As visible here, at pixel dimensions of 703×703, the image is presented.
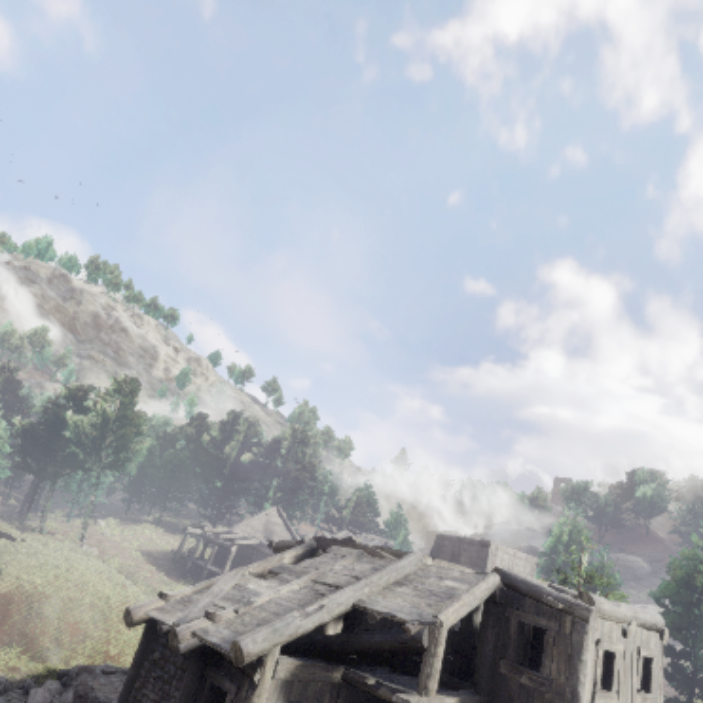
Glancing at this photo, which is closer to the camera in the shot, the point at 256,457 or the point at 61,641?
the point at 61,641

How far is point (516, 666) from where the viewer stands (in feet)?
42.9

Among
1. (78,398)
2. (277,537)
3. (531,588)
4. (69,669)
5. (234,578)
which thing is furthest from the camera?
(277,537)

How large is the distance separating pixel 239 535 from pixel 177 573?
19.6ft

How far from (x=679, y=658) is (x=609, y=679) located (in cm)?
2073

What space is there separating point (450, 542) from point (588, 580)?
16273mm

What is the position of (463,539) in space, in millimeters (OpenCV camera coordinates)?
(7008, 12036, 36626)

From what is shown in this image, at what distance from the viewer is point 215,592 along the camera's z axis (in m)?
15.5

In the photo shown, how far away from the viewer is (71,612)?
26.2 meters

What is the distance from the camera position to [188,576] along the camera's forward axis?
48.0 m

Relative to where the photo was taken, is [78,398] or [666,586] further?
[78,398]

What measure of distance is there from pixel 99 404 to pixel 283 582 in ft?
123

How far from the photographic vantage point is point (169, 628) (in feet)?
45.9

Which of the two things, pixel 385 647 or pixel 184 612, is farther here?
pixel 184 612

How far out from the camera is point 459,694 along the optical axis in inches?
502

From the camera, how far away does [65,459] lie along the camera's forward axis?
165ft

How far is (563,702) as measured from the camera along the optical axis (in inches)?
478

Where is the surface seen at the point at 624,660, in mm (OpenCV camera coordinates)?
(6534, 7469, 13588)

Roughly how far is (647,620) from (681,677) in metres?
20.4

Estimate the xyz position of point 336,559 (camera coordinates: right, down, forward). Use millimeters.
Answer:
(-447, 6330, 17272)

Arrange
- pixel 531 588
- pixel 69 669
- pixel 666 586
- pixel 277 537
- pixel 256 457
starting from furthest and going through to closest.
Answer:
pixel 256 457 > pixel 277 537 > pixel 666 586 > pixel 69 669 > pixel 531 588

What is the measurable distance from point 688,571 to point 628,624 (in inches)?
807

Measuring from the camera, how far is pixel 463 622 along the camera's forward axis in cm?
1694
